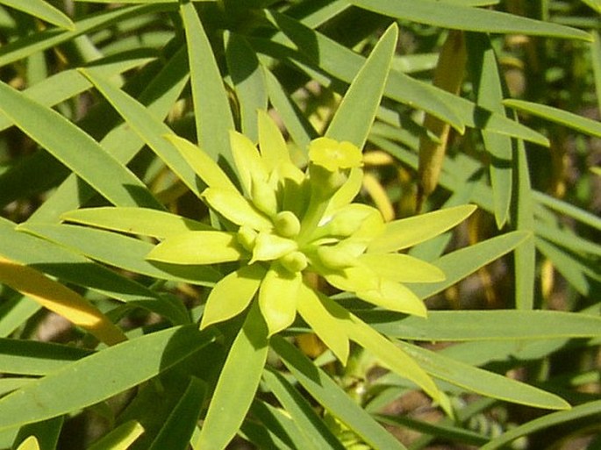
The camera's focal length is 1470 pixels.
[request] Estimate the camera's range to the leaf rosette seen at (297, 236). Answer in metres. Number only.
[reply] 0.272
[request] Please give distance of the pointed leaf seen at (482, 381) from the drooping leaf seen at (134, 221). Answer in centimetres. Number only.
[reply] 7.6
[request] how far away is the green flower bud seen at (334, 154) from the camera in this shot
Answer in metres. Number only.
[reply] 0.261
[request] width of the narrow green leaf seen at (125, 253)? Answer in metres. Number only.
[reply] 0.006
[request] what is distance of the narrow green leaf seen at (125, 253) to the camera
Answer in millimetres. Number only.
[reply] 271
